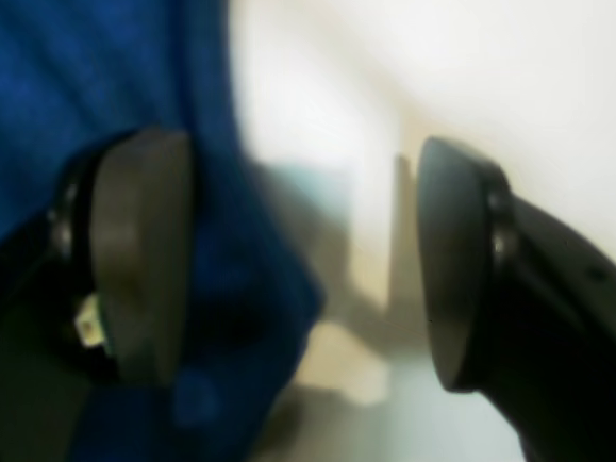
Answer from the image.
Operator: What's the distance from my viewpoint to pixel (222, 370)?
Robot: around 0.138m
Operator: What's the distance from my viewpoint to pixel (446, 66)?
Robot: around 0.144m
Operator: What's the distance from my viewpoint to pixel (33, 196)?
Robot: around 0.124m
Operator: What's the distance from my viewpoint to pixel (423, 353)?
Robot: around 0.167m
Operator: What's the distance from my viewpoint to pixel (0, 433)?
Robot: around 0.070m
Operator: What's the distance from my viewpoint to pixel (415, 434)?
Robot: around 0.175m
